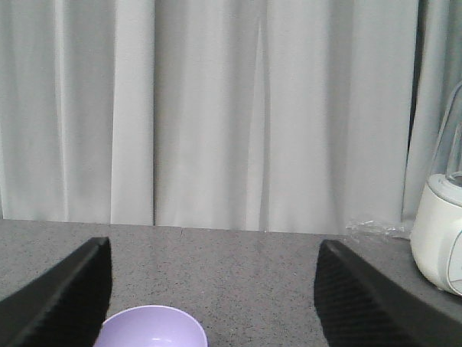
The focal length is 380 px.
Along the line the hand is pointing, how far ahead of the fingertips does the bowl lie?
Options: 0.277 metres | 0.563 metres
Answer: 0.277 metres
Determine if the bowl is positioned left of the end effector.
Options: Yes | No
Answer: Yes
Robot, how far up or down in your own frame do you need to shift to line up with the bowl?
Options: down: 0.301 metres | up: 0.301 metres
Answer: down: 0.301 metres
